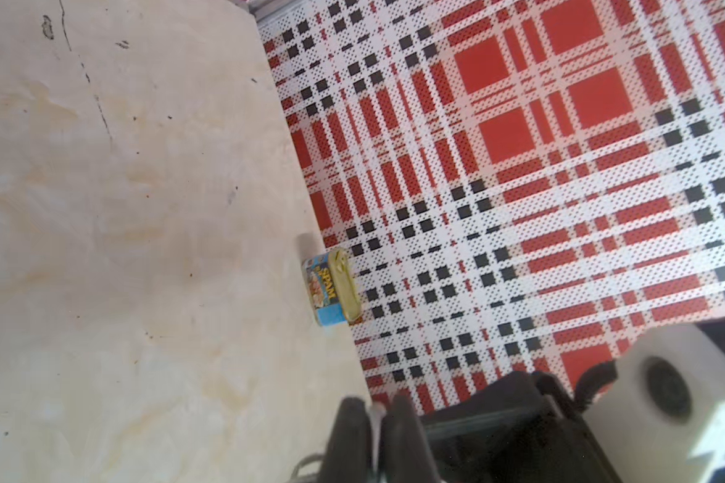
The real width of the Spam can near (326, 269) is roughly 2.6 in.
